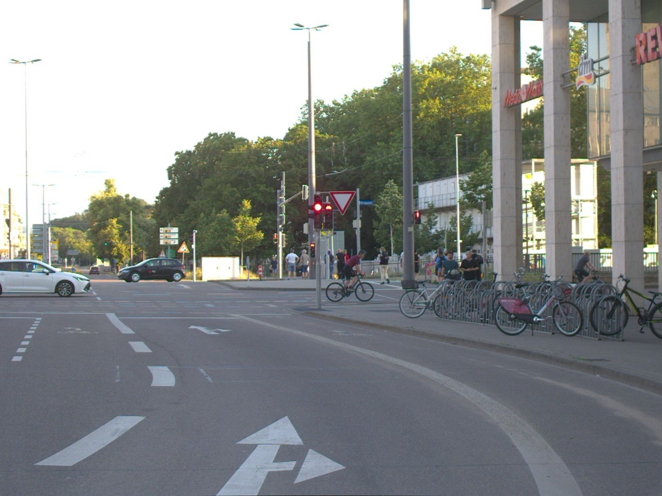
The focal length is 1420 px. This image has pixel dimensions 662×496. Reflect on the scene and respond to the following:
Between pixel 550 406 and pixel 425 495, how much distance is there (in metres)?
5.49

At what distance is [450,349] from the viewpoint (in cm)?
2285

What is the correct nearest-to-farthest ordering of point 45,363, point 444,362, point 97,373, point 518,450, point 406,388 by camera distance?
1. point 518,450
2. point 406,388
3. point 97,373
4. point 45,363
5. point 444,362

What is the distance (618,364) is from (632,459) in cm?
825

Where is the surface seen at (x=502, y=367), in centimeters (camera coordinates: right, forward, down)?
(228, 1888, 158)

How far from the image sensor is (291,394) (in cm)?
1448

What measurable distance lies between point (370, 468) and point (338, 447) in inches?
35.0

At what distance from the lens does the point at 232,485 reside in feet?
28.4

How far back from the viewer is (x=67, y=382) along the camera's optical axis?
15.4 meters

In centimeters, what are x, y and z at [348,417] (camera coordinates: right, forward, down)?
(16, 1246, 148)

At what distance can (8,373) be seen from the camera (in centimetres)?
1667

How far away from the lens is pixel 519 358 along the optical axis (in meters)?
20.8

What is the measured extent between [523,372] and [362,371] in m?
2.06

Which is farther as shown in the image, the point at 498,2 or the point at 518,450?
the point at 498,2

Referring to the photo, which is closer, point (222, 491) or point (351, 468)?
point (222, 491)

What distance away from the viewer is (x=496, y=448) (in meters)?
10.5

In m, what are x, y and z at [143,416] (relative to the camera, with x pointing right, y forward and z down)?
(-1.63, 12.36, 1.46)

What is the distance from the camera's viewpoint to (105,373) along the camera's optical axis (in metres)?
16.8

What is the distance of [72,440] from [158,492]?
2.42m

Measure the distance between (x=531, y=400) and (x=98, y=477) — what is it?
6.54 metres

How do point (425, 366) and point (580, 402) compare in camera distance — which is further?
point (425, 366)

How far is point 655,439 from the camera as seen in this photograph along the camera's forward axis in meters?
11.1

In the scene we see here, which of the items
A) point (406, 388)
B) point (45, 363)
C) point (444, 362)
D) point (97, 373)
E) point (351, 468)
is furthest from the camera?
point (444, 362)
